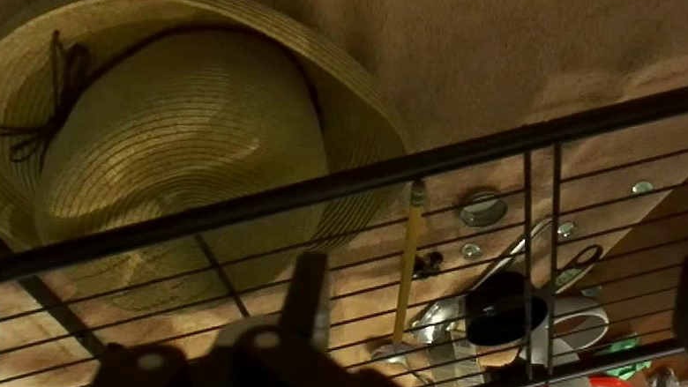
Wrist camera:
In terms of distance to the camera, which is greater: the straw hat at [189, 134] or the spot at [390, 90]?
the spot at [390, 90]

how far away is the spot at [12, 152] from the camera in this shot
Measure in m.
0.450 m

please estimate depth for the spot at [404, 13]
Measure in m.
0.432 m

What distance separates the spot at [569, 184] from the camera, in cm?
57.2 cm

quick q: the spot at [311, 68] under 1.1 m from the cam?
yep

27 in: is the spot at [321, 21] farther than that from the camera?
nope

